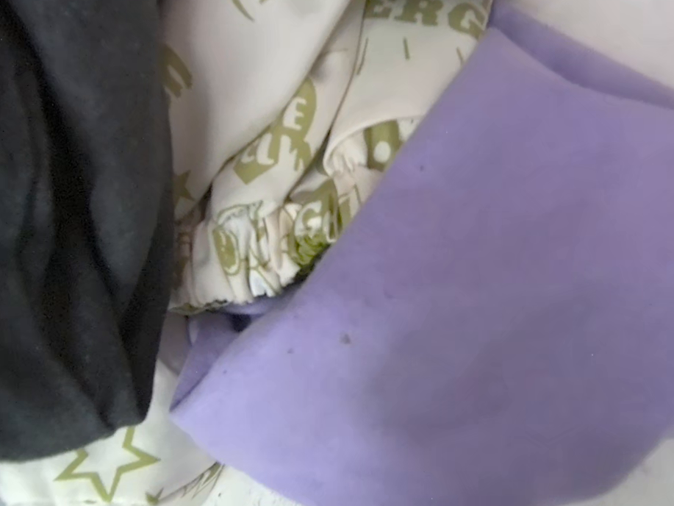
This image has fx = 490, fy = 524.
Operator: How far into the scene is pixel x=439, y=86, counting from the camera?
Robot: The camera's distance to pixel x=439, y=86 comes out to 134 mm.
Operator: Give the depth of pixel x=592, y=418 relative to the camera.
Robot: The distance from the camera to pixel x=592, y=418 is 90 mm.
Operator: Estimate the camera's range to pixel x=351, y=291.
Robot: Looking through the camera, pixel x=351, y=291 is about 104 mm away.
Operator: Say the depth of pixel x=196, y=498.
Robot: The distance between the lens and pixel x=196, y=498 is 174 mm.
